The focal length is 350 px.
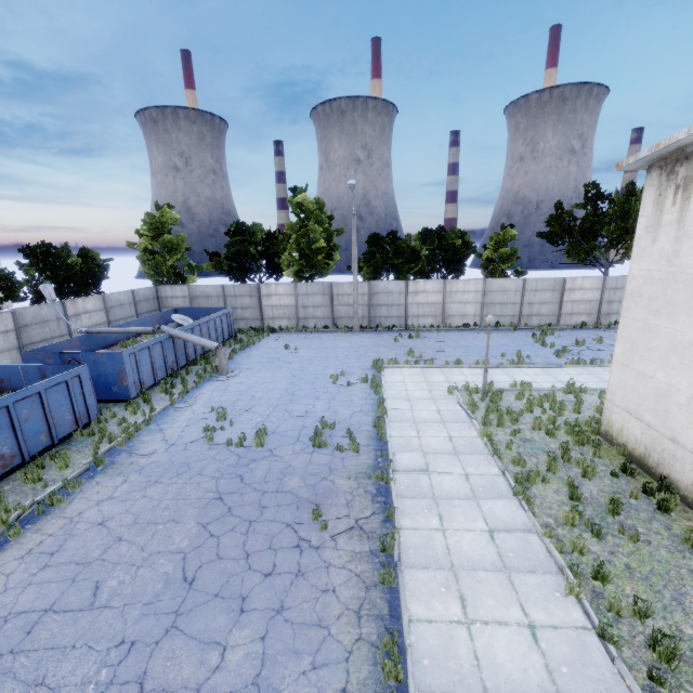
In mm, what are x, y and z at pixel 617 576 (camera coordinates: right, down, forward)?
(5070, 4301, 6477)

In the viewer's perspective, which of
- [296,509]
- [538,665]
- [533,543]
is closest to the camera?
[538,665]

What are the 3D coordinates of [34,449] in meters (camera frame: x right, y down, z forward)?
(-9.55, 3.16, 10.59)

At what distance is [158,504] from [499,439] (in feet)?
33.0

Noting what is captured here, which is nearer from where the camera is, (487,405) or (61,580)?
(61,580)

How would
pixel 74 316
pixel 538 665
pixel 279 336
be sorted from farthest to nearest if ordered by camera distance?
pixel 279 336
pixel 74 316
pixel 538 665

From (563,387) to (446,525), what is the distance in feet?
33.4

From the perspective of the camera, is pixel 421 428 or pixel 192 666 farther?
pixel 421 428

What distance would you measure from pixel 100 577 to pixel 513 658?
748 cm

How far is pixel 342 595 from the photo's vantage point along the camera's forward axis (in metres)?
6.27

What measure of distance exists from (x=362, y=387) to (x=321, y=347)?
24.7 feet

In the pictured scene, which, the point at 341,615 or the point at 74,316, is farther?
the point at 74,316

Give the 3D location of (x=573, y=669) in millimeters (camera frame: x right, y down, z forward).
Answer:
(3322, 4733, 5074)

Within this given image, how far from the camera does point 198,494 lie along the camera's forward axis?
902cm

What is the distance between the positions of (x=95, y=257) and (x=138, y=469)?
70.7ft

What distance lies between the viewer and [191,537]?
7.64m

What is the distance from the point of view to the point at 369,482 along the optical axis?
30.5ft

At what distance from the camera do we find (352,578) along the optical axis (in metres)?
6.58

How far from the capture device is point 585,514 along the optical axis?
7.79 metres

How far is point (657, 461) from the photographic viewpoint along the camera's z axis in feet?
29.4

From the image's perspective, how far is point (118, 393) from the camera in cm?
1459

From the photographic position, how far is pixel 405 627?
5566 millimetres

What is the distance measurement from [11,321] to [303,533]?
18.3 m
